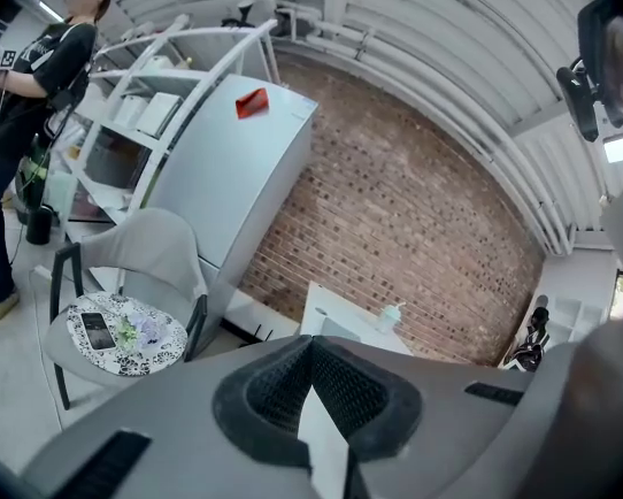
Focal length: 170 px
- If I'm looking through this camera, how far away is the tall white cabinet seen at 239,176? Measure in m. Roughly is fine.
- 0.66 m
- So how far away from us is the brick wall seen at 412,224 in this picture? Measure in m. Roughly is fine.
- 1.31 m
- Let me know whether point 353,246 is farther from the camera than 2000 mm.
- Nope
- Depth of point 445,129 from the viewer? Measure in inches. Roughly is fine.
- 49 in
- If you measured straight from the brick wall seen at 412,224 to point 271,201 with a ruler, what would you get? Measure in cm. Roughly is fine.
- 111 cm
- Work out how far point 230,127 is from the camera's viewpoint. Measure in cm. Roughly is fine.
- 63 cm
